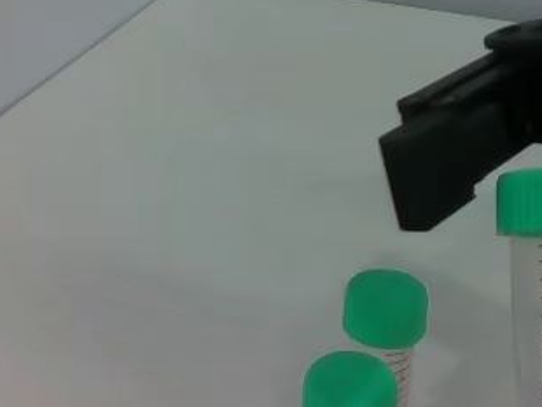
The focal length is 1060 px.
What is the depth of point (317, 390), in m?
0.232
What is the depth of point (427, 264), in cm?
49.0
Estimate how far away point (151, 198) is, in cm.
52.1
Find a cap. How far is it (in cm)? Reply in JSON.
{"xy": [350, 392], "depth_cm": 23.1}
